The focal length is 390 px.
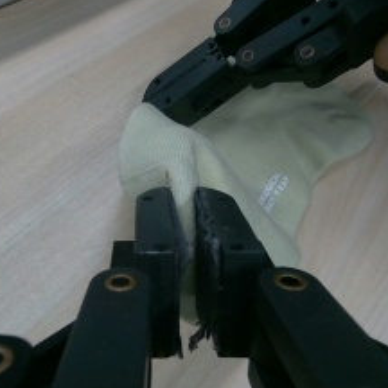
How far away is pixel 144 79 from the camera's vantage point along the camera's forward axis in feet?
0.654

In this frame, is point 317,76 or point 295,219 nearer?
point 317,76

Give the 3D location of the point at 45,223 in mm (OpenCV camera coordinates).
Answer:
(-59, 12, 151)

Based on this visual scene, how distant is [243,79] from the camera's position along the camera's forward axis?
16.4cm

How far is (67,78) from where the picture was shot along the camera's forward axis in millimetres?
186

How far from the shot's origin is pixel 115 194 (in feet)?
0.542

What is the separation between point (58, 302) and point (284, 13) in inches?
5.82

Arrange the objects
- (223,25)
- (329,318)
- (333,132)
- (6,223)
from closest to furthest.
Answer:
(329,318), (6,223), (223,25), (333,132)

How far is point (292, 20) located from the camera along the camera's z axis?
0.152 metres

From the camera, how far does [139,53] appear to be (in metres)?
0.207

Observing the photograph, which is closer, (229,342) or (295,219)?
(229,342)

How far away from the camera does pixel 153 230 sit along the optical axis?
0.081m

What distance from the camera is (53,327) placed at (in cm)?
13.4

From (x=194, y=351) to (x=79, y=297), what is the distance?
0.154 ft

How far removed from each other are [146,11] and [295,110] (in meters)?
0.102

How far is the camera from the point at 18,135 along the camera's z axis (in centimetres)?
16.5

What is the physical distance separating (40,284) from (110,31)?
0.141m

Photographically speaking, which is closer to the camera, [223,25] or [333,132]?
[223,25]

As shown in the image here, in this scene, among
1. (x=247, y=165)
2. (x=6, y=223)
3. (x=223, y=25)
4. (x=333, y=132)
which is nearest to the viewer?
(x=6, y=223)

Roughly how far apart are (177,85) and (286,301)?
4.96 inches

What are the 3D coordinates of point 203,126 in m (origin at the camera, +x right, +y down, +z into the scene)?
(0.004, -0.033, 0.192)

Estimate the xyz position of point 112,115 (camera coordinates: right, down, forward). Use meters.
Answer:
(-0.039, -0.037, 0.184)

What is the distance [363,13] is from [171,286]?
0.119 metres
